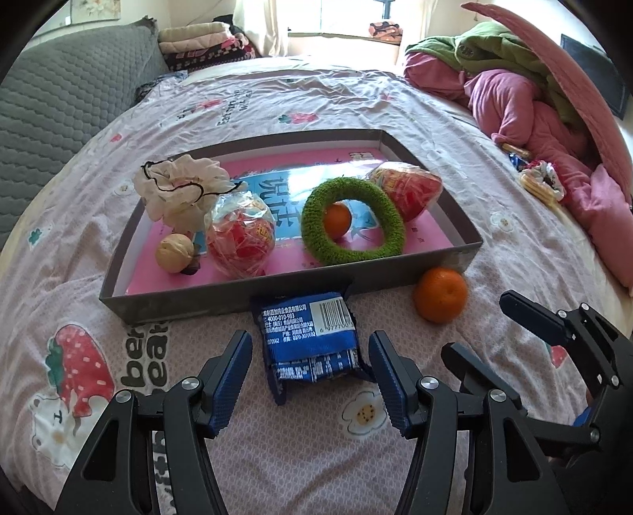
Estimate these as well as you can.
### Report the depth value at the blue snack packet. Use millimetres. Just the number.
132

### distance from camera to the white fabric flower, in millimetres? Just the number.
179

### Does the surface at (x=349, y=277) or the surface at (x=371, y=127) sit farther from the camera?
surface at (x=371, y=127)

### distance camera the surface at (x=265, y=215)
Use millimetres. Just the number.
159

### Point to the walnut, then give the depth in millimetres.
(x=174, y=253), 164 mm

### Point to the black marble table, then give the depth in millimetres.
not in frame

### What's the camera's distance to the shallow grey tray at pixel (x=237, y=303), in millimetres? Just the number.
155

